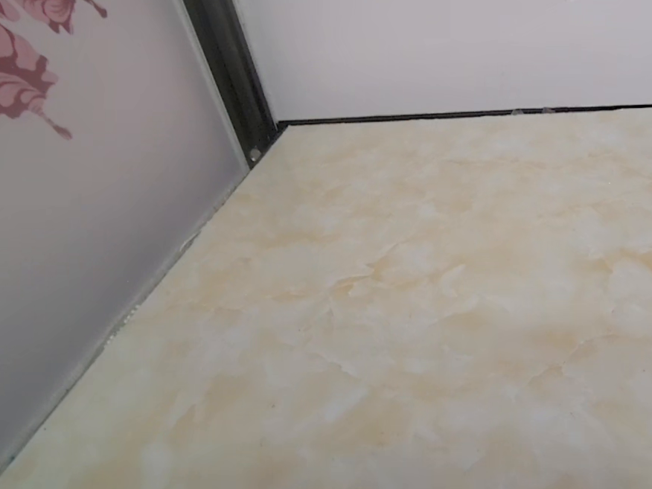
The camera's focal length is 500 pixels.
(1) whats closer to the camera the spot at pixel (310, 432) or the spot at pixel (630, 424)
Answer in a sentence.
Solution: Weighing the spot at pixel (310, 432) against the spot at pixel (630, 424) for camera distance, the nearer is the spot at pixel (630, 424).
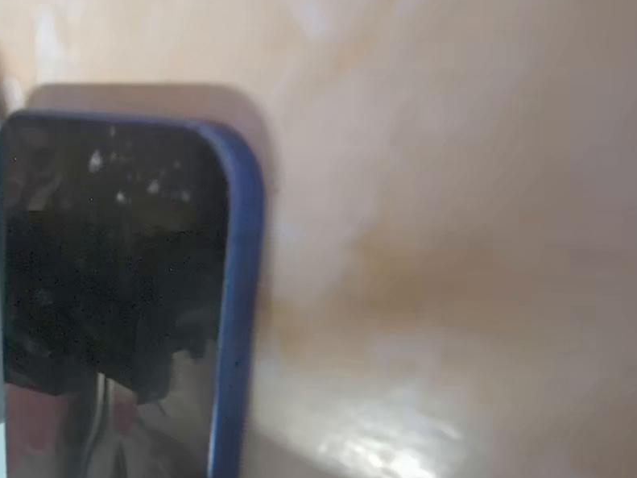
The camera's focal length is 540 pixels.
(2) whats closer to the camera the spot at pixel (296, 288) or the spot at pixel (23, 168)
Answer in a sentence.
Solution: Weighing the spot at pixel (296, 288) against the spot at pixel (23, 168) for camera distance, the nearer is the spot at pixel (296, 288).
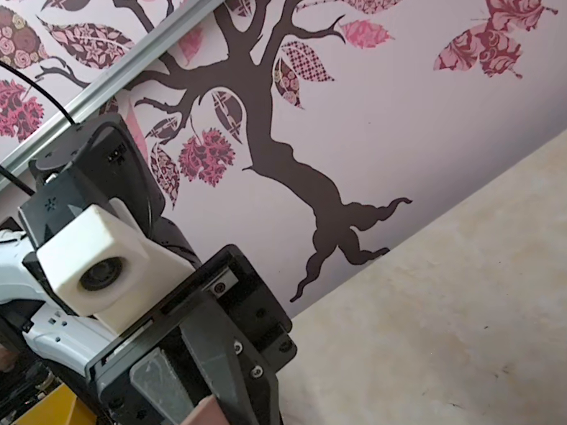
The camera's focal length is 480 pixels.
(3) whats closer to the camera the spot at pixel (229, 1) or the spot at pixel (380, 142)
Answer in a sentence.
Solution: Weighing the spot at pixel (229, 1) against the spot at pixel (380, 142) for camera distance, the nearer is the spot at pixel (229, 1).
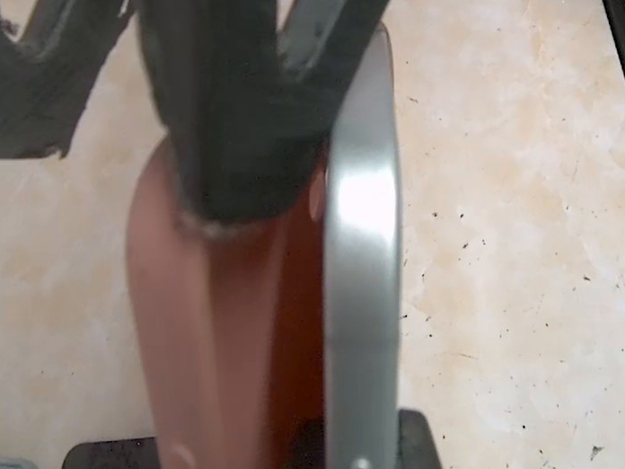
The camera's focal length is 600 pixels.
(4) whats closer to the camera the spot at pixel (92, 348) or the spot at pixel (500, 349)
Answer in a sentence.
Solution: Weighing the spot at pixel (92, 348) against the spot at pixel (500, 349) for camera distance, the nearer is the spot at pixel (500, 349).
